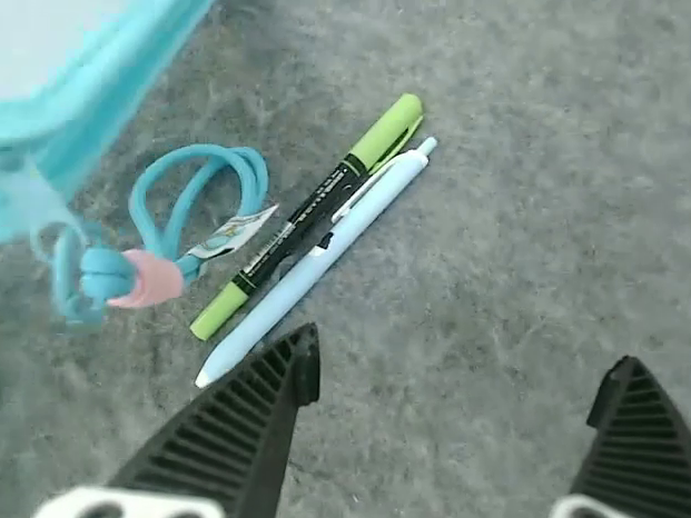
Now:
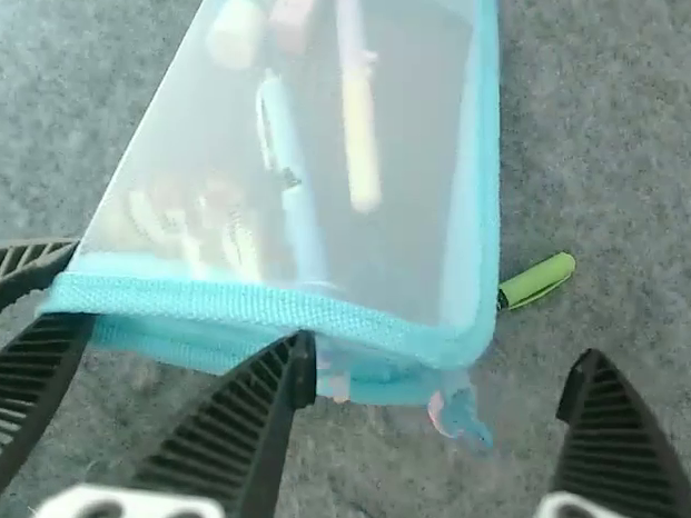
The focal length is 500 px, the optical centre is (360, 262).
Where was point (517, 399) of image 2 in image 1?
[414, 270]
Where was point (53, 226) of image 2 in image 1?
out of view
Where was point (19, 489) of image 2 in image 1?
out of view
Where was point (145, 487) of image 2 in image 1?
on the gripper
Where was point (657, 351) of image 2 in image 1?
[548, 168]
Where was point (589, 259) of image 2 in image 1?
[437, 100]
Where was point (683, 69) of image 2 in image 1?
out of view
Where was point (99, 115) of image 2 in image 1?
out of view
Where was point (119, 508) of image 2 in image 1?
on the gripper
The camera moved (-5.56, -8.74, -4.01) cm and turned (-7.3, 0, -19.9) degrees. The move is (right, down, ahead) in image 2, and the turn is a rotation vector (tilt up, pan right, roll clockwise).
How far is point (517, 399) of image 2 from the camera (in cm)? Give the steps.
Same point in image 1: (414, 270)
Lens distortion: small
Without the rotation = (414, 270) rotated by (7.3, 0, 19.9) degrees = (419, 225)
Shift in y = 225 - 399 = -174 px
Pixels from centre = 225 - 262 = -37 px
Depth = (focal length * move down - pixels from centre * move ahead) / shift = (500 * (-8.74) - (-37) * (-4.01)) / (-174) = (-4370 - 148.37) / (-174) = -4518.37 / (-174) = 26.0 cm
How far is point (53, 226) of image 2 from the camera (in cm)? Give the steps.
Same point in image 1: out of view, so can't triangulate
Estimated depth ≈ 24.7 cm
